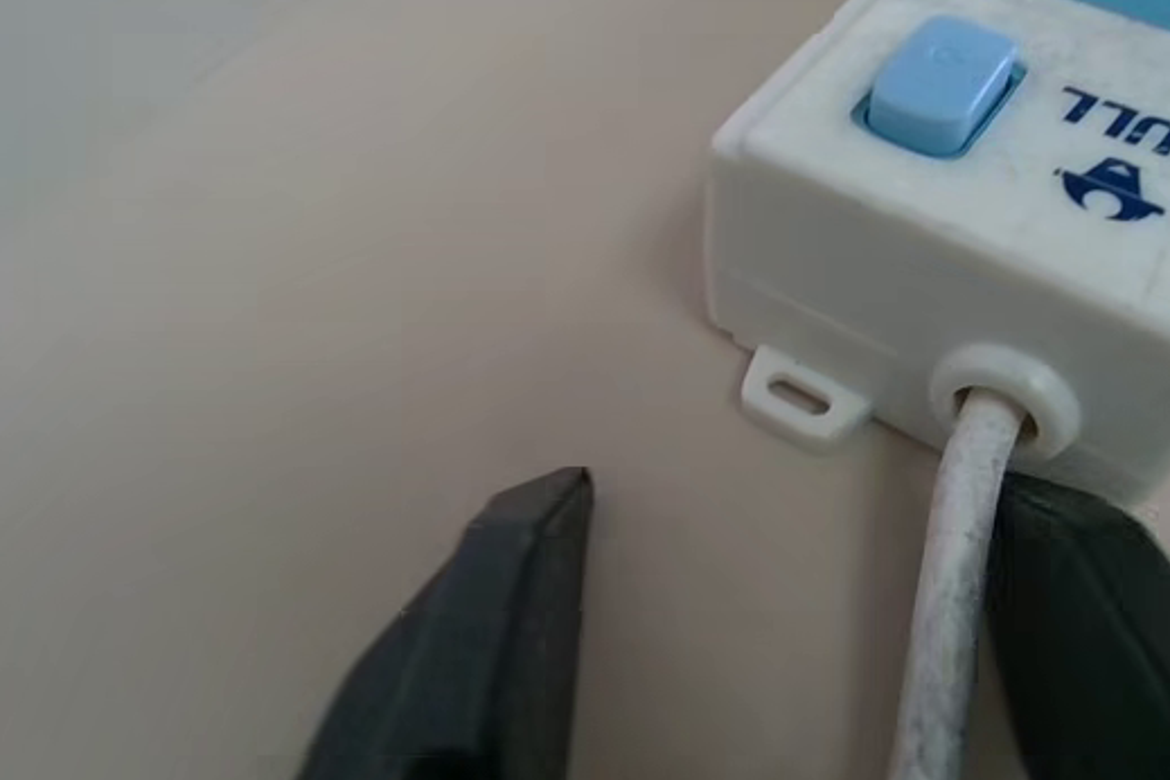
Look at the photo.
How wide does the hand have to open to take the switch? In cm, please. 1.2
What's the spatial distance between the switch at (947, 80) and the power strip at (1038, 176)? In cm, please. 1.4
